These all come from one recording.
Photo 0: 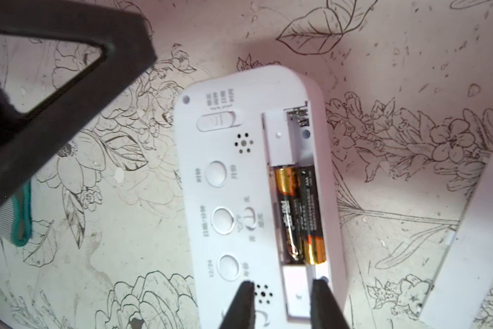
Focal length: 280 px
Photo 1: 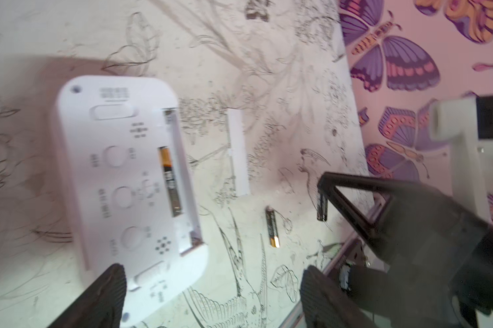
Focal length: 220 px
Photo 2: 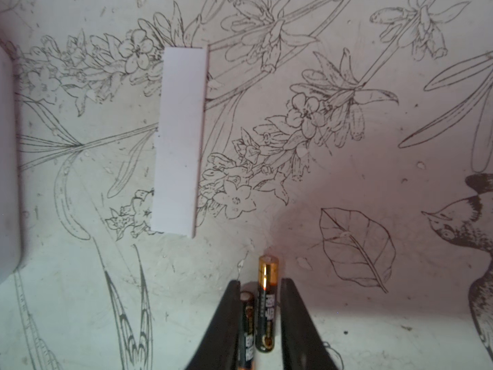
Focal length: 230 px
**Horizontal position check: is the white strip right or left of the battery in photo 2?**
Left

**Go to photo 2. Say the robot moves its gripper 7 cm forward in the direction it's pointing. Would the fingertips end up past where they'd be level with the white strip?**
Yes

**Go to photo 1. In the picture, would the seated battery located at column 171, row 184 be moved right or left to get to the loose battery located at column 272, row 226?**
Right

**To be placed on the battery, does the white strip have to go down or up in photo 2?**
Down

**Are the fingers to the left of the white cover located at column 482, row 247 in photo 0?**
Yes

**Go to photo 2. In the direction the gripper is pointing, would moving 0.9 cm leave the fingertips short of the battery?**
Yes

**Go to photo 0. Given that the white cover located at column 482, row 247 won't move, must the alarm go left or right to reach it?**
Right

